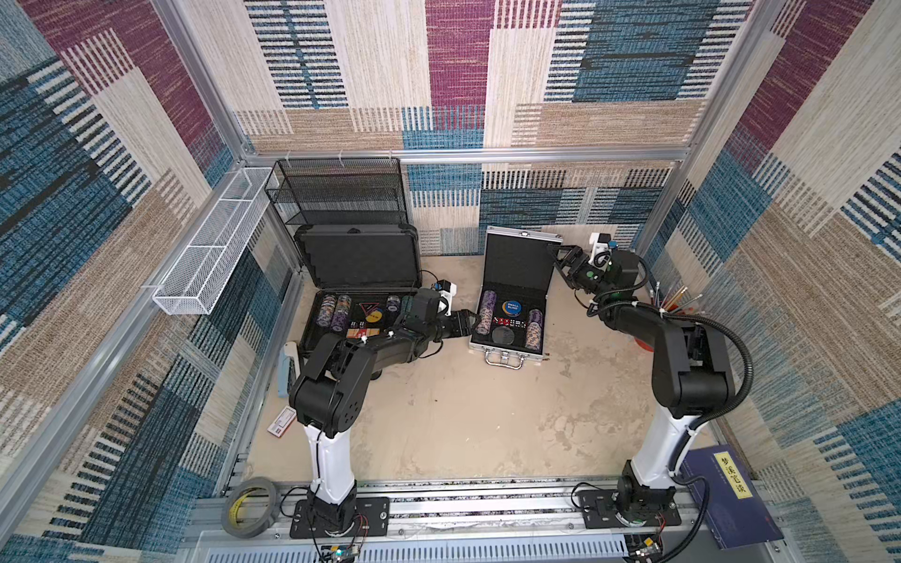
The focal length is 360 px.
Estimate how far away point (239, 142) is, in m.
0.910
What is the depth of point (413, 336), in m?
0.733
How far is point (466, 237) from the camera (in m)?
1.213
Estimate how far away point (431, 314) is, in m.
0.799
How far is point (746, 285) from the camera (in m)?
0.809
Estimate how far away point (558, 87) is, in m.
0.844
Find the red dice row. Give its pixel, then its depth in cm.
(497, 320), 104.1 cm
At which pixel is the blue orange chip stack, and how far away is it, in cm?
(324, 319), 102.2 cm
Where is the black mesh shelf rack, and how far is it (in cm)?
(318, 191), 105.5 cm
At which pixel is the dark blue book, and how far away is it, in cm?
(738, 513), 74.1 cm
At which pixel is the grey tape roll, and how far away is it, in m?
(268, 485), 0.771 m
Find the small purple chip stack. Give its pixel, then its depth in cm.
(393, 304), 105.8 cm
